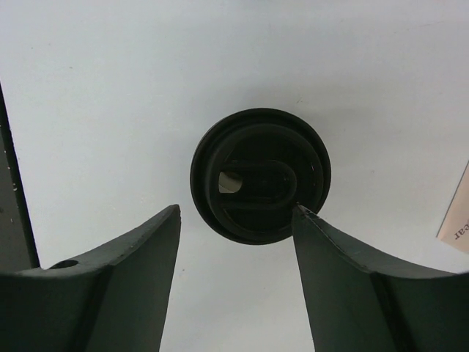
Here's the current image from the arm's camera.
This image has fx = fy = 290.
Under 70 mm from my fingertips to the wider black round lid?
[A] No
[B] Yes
B

